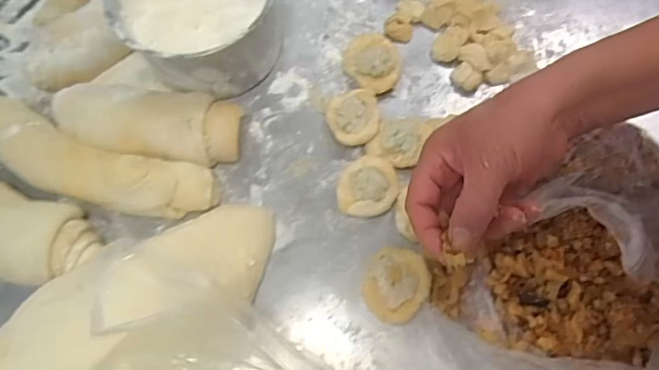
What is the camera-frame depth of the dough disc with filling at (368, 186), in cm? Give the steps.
Edges: (336, 186), (400, 186)
Actual size across the view ≈ 5.8 cm
Size in the image = 400 - 336 = 64 px
Focal length ≈ 510 px
Depth = focal length · actual size / size in the image = 510 · 5.8 / 64 = 46.2 cm
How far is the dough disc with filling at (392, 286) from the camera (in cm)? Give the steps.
Edges: (396, 247), (396, 325)
Actual size across the view ≈ 6.5 cm
Size in the image = 325 - 247 = 78 px
Depth = focal length · actual size / size in the image = 510 · 6.5 / 78 = 42.5 cm
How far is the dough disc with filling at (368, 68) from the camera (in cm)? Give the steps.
Edges: (377, 32), (377, 95)
Actual size across the view ≈ 6.4 cm
Size in the image = 95 - 32 = 63 px
Depth = focal length · actual size / size in the image = 510 · 6.4 / 63 = 51.8 cm
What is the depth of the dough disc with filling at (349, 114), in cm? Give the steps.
Edges: (353, 89), (353, 147)
Actual size across the view ≈ 5.6 cm
Size in the image = 147 - 89 = 58 px
Depth = focal length · actual size / size in the image = 510 · 5.6 / 58 = 49.2 cm
